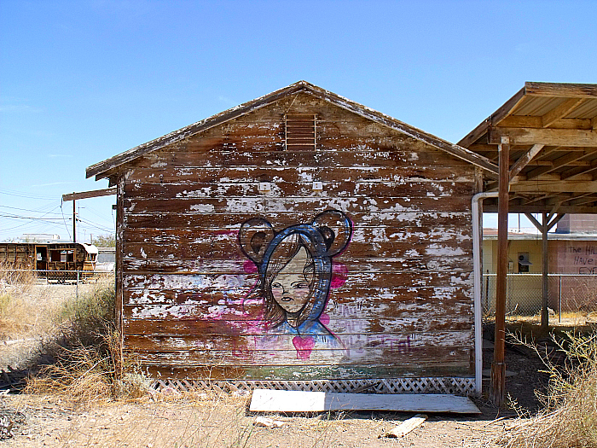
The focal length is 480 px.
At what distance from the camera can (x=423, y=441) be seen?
5.51 meters

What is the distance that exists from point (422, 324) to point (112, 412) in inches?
175

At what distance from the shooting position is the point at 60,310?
12383 mm

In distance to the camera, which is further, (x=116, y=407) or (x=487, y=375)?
(x=487, y=375)

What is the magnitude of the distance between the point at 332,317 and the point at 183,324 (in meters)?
2.17

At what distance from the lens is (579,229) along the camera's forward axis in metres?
22.7

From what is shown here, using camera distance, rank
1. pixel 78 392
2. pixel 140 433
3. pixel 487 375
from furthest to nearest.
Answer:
pixel 487 375, pixel 78 392, pixel 140 433

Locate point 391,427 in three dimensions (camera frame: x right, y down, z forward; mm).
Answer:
(1146, 2513, 5910)

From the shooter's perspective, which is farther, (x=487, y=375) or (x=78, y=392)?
(x=487, y=375)

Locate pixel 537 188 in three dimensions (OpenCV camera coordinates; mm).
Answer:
(5529, -828, 11031)

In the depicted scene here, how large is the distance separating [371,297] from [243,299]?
1.88 meters

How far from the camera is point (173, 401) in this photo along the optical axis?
21.9 feet

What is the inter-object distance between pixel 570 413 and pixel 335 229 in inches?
145

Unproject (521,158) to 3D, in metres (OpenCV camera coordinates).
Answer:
(3.23, -0.95, 6.92)

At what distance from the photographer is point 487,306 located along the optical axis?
54.6ft

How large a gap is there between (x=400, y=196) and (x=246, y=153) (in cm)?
238

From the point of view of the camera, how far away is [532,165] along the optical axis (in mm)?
10156

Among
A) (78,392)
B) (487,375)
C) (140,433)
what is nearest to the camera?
(140,433)

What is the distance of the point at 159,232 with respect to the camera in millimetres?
7035

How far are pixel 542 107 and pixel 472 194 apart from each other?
1509 mm

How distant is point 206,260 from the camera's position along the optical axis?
276 inches

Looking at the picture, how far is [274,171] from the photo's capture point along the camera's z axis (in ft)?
23.2
